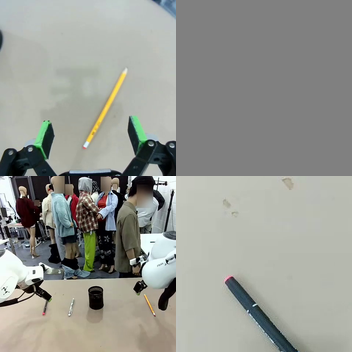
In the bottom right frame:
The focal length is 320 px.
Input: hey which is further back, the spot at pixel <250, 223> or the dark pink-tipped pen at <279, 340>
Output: the spot at pixel <250, 223>
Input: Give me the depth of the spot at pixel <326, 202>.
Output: approximately 0.260 m
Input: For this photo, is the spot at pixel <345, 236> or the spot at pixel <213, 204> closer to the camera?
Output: the spot at pixel <345, 236>
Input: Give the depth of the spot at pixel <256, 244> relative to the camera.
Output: approximately 0.270 m
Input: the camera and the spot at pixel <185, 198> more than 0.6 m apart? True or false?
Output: false
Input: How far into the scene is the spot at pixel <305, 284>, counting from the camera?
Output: approximately 0.251 m
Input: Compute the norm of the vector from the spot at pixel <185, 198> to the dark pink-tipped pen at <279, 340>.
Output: approximately 0.164 m
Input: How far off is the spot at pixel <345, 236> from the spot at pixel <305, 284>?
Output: approximately 0.051 m
